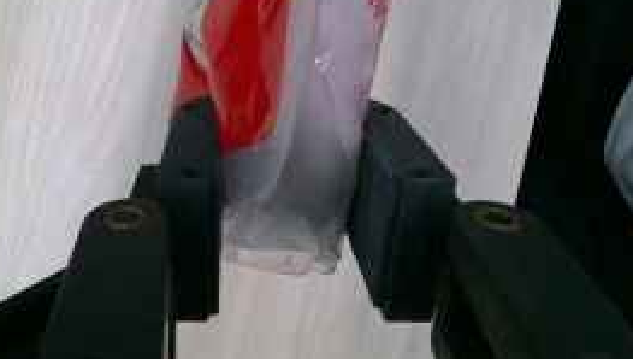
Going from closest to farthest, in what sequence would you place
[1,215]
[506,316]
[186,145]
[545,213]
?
[506,316] → [186,145] → [1,215] → [545,213]

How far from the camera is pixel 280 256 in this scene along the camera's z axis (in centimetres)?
11.3

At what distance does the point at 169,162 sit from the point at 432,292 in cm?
4.9

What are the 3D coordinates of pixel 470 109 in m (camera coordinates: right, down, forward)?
(0.091, -0.042, 0.325)

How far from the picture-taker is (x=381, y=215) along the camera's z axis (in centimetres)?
9.1

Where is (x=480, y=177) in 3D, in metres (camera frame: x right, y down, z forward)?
(0.095, -0.002, 0.325)

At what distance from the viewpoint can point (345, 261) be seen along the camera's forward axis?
0.320 meters

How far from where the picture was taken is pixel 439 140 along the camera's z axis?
0.324 meters

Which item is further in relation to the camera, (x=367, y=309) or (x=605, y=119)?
(x=605, y=119)

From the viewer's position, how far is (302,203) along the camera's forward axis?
101 mm

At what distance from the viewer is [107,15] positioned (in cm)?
31.3

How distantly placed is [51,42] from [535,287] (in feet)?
1.075

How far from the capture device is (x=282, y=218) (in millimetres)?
101

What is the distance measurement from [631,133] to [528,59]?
0.110 m

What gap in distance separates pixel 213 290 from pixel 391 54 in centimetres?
25.9

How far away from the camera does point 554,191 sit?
0.413 meters

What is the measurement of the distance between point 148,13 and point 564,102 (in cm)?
31.5

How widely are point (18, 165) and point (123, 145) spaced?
70 millimetres

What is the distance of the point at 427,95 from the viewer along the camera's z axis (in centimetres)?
32.3

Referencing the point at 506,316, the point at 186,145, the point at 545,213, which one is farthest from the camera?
the point at 545,213

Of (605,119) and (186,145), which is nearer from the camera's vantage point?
(186,145)

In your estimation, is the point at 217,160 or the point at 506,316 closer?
the point at 506,316

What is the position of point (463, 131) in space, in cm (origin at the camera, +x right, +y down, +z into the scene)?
(8.6, -2.9, 32.5)
